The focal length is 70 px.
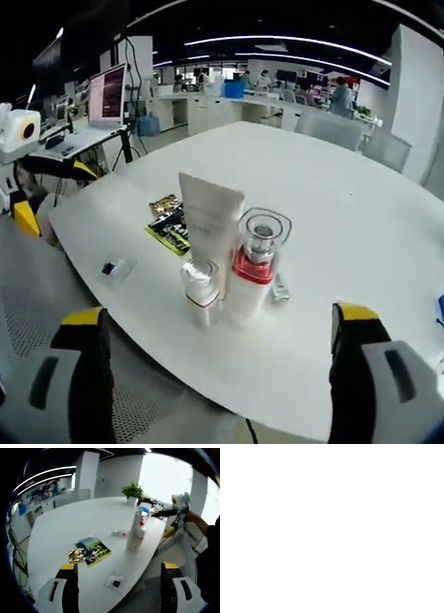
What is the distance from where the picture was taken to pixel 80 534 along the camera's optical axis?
0.374 metres

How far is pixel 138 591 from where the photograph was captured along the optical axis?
0.594ft

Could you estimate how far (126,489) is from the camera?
0.962 meters

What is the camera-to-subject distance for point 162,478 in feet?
4.769

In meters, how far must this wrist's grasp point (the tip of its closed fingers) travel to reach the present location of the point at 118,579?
0.142

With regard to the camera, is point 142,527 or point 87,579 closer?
point 87,579

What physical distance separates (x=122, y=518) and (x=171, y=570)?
544mm

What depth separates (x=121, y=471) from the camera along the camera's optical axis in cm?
203.9

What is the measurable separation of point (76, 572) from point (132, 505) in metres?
1.088

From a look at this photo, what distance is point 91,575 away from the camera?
0.213 metres

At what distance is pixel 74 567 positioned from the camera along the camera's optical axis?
0.269 ft

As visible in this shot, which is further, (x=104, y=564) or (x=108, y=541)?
(x=108, y=541)

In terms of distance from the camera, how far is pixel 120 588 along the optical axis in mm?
188

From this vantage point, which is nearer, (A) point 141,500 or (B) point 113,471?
(A) point 141,500

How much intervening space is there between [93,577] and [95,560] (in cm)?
7.1

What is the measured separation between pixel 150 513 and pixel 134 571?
723 mm

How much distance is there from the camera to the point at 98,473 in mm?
2392

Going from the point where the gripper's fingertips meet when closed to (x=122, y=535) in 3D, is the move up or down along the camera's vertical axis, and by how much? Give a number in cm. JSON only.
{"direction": "up", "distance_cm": 3.3}

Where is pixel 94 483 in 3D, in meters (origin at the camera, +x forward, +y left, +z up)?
(2.317, 0.881, 1.919)

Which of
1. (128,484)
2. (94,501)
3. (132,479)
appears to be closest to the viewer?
(94,501)

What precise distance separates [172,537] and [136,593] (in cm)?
29.2

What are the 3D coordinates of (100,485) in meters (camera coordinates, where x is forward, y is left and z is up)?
(2.720, 0.740, 2.120)

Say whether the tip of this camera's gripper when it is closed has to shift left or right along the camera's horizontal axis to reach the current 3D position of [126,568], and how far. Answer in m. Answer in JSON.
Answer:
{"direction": "right", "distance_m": 0.038}

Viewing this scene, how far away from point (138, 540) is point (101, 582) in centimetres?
21.3

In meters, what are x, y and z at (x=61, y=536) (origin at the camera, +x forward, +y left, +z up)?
(0.330, 0.320, -0.024)

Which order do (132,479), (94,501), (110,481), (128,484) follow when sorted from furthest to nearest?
(110,481) > (128,484) > (132,479) > (94,501)

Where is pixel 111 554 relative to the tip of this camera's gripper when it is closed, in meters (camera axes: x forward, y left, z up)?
(0.178, 0.021, -0.041)
